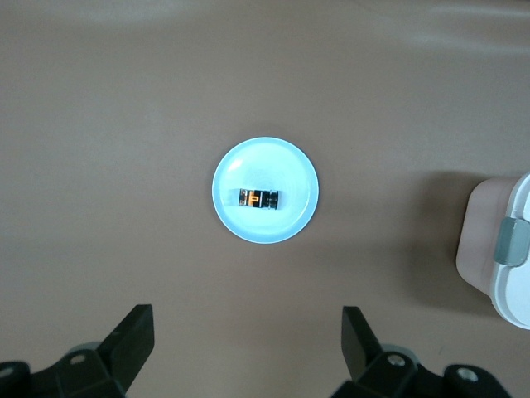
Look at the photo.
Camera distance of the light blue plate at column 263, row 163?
0.572 meters
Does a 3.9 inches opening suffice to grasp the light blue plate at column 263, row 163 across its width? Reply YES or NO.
NO
